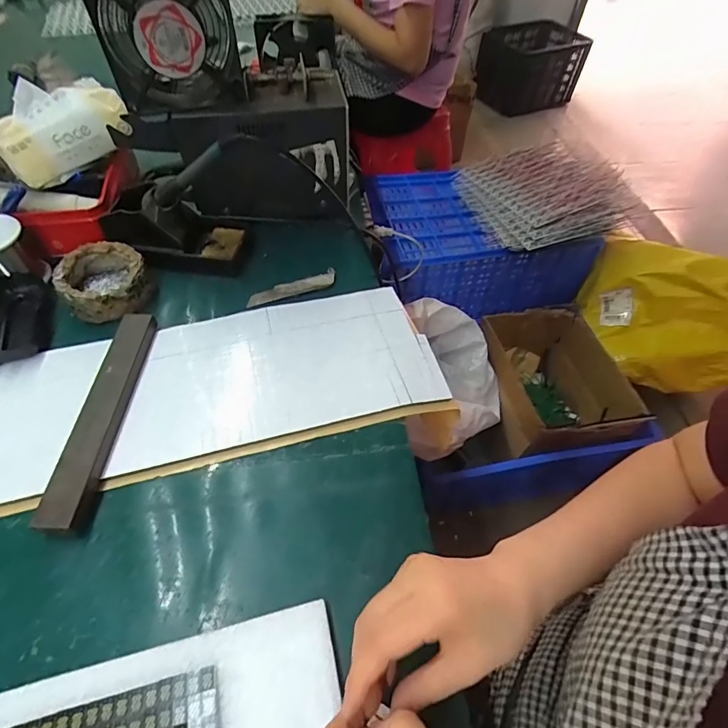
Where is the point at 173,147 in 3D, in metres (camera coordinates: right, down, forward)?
(-0.198, -0.226, 0.453)

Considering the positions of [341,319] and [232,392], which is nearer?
[232,392]

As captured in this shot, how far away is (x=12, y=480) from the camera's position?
1.120ft

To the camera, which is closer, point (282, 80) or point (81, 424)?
point (81, 424)

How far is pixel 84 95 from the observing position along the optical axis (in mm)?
466

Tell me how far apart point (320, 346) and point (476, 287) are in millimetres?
771

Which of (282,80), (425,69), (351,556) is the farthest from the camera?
(425,69)

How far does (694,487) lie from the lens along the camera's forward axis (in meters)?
0.310

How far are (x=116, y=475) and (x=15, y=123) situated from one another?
0.403m

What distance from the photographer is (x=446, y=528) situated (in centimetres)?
97.4

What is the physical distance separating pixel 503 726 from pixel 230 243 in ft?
1.686

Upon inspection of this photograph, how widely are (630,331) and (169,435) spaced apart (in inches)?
44.04

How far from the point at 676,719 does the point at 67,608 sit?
1.164ft

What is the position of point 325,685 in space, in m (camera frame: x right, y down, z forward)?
(-0.024, 0.201, 0.271)

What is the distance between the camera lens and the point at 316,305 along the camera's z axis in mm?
464

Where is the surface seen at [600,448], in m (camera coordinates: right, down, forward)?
(0.484, 0.172, 0.886)

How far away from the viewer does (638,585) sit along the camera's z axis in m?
0.226

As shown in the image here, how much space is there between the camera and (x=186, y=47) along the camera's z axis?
15.71 inches

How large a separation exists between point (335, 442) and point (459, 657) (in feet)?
0.610

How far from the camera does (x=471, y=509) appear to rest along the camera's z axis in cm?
101.4

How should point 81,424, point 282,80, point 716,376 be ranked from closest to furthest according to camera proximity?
point 81,424, point 282,80, point 716,376

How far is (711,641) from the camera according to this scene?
177 mm
